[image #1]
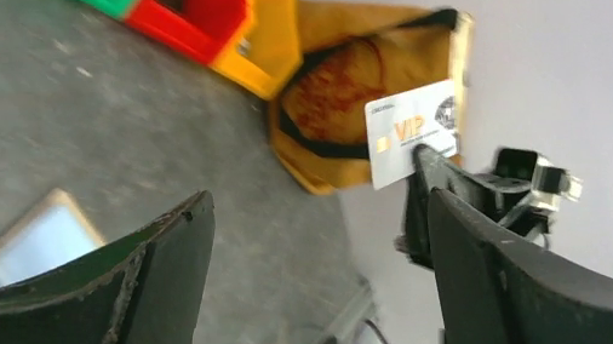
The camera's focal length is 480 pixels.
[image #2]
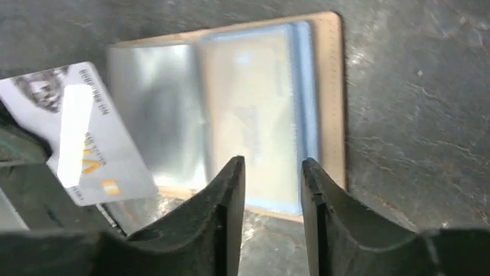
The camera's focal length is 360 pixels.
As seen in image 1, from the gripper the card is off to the right.
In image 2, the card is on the left.
